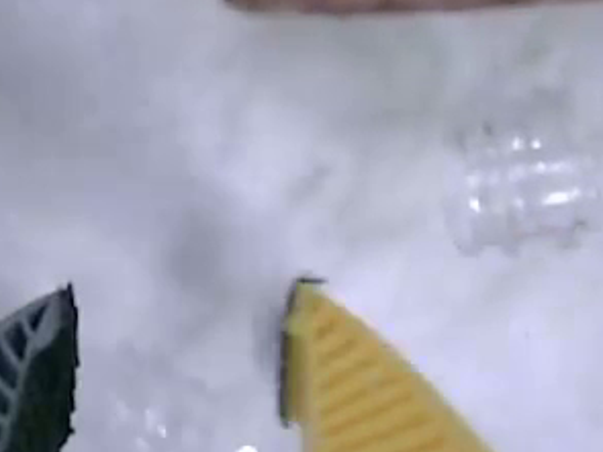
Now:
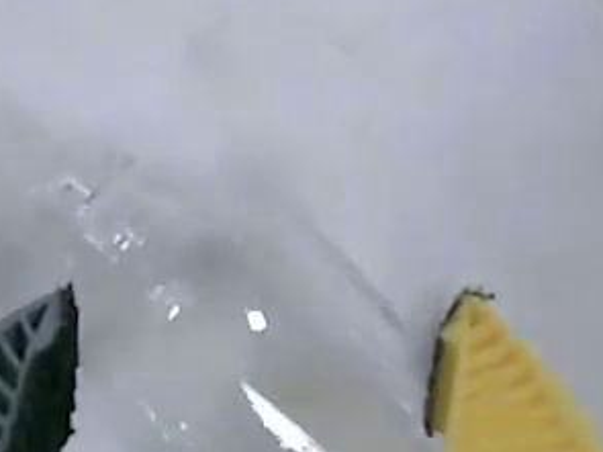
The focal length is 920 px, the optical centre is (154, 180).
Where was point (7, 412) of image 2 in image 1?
on the gripper
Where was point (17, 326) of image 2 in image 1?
on the gripper
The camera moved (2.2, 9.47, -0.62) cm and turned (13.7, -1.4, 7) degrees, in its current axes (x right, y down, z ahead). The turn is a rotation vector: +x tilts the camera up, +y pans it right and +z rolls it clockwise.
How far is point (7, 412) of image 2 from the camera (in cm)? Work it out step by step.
Match in image 1: it moves with the camera, so can't triangulate
Depth by eye ≈ 10.6 cm
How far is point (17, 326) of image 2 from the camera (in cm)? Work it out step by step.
Match in image 1: it moves with the camera, so can't triangulate
Depth by eye ≈ 12.0 cm
